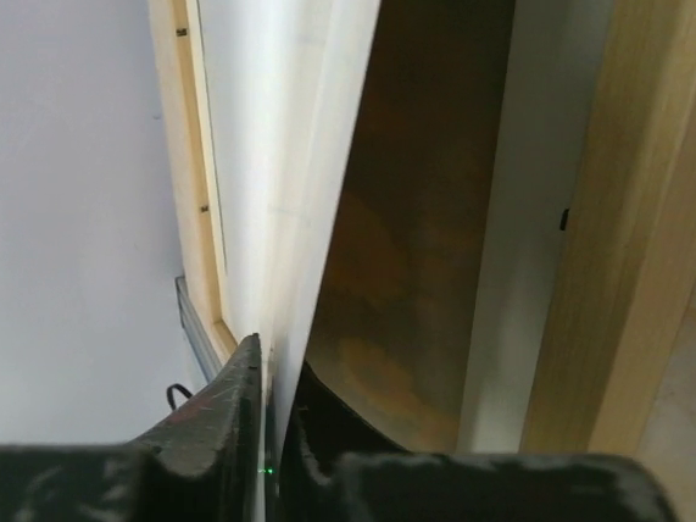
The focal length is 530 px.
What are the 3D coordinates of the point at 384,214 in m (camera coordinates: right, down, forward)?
(0.012, -0.015, 0.179)

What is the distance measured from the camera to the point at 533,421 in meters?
0.123

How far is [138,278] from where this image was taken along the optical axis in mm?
648

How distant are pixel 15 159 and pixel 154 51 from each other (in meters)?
0.192

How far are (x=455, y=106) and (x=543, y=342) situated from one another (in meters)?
0.061

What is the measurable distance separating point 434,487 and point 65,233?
0.639 meters

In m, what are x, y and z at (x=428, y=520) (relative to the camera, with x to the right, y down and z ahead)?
(0.005, 0.015, 0.031)

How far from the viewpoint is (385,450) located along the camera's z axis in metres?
0.075

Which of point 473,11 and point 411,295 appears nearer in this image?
point 473,11

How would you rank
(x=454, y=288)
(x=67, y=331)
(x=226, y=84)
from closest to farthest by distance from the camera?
(x=454, y=288), (x=226, y=84), (x=67, y=331)

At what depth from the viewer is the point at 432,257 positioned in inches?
6.29

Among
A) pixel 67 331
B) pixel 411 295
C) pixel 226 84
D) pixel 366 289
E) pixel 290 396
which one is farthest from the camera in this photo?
pixel 67 331

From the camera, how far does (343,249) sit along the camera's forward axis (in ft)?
0.691

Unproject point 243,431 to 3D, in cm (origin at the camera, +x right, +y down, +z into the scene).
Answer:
(-1.7, 2.8, 8.5)

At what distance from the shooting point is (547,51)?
4.32 inches

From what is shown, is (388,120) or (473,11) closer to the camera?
(473,11)

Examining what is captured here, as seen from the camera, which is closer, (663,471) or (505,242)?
(663,471)

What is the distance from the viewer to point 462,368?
0.158 meters

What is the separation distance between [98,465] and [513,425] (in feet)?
0.426

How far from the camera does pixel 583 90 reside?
4.12 inches

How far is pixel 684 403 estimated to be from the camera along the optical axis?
3.89 inches

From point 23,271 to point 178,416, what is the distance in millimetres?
596

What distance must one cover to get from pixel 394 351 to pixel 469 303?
5.0 centimetres
